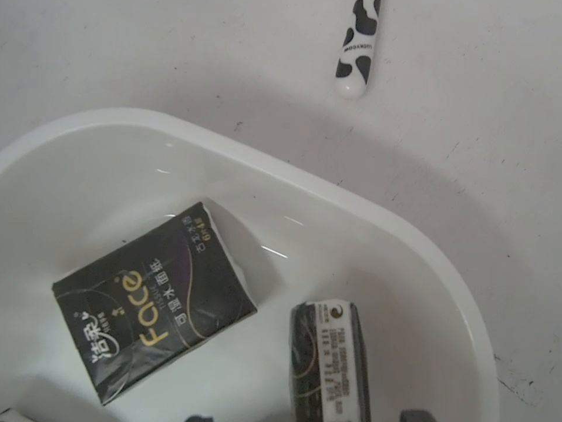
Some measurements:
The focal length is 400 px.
[request] Which of pixel column 28, row 250 and pixel column 356, row 66 is at the front, depth-wise?
[reply] The closer one is pixel column 28, row 250.
[request] Which of pixel column 167, row 69 and pixel column 152, row 231 is at the front, depth-wise?
[reply] The closer one is pixel column 152, row 231.
[request] Estimate the camera's range to pixel column 264, row 359.
[reply] It's about 16.9 centimeters away.
[request] Determine whether pixel column 251, row 324 is positioned at a distance of less than 8 centimeters from the camera. Answer yes or no.
[reply] No
